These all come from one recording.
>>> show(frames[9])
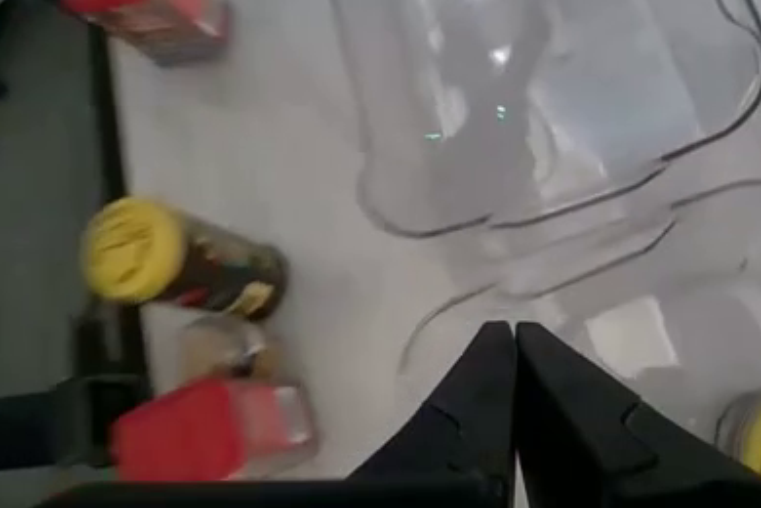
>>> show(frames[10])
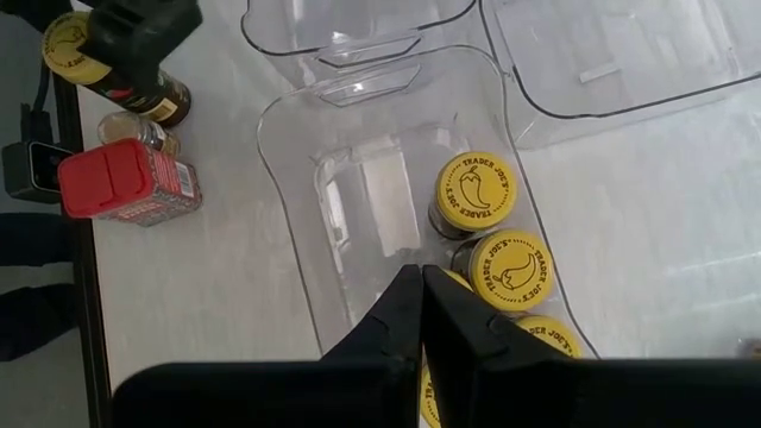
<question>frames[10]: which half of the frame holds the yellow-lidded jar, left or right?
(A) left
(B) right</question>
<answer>B</answer>
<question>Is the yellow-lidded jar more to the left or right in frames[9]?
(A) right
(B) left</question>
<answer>B</answer>
